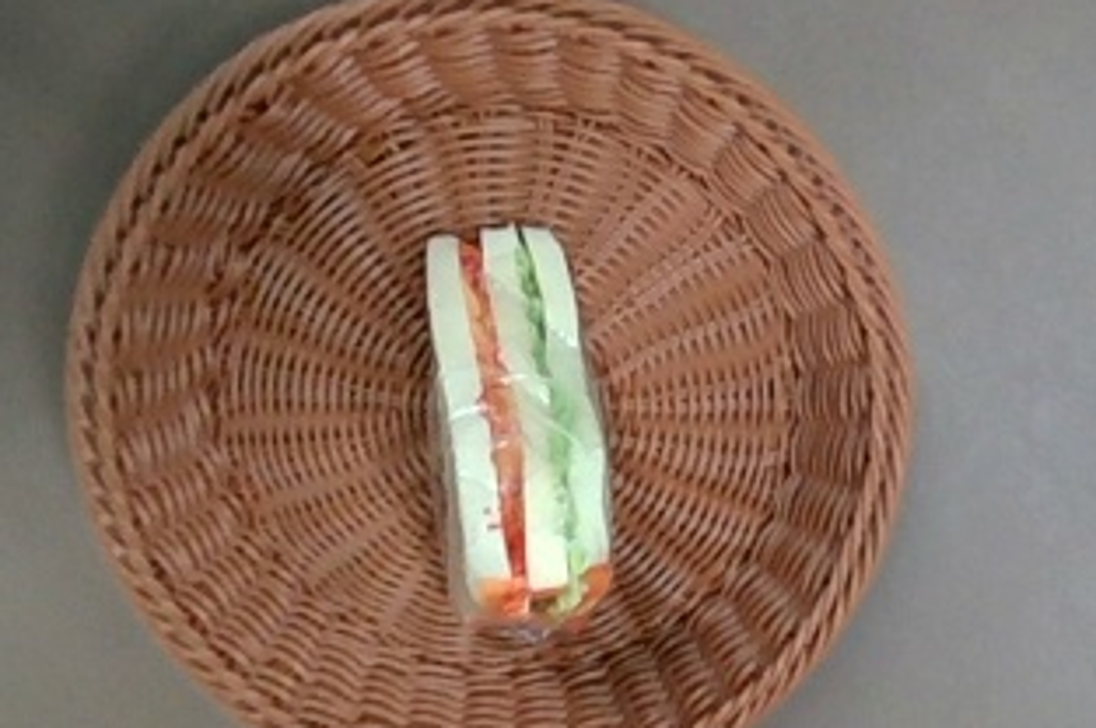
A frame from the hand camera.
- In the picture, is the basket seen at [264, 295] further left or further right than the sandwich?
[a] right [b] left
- [b]
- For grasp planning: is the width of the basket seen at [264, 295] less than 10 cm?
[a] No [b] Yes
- [a]
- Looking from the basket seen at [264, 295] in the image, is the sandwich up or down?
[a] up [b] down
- [b]
